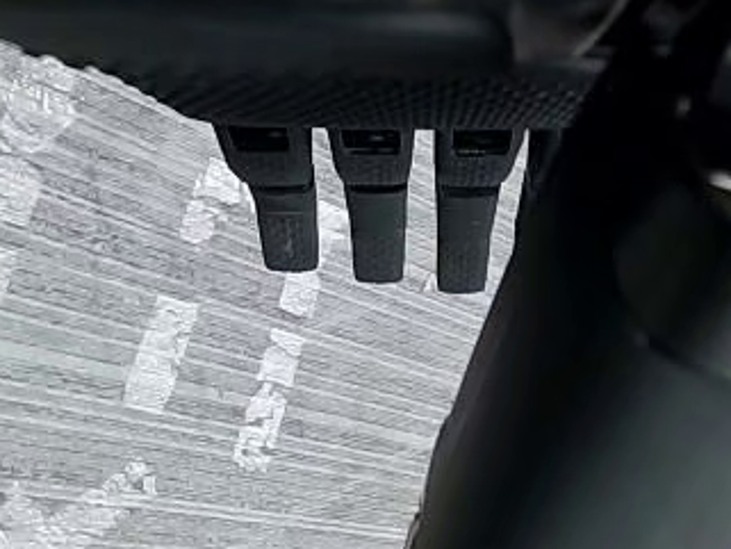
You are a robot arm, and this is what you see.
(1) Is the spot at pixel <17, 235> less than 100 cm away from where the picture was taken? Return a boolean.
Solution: true
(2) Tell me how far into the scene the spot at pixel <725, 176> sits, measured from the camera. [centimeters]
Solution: ~4.1 cm
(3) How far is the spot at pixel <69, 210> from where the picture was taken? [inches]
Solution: ~24.2 in
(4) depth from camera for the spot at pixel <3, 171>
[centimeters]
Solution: ~58.9 cm
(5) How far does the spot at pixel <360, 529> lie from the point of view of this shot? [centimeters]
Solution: ~74.8 cm
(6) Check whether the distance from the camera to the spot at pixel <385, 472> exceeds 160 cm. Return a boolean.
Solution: false
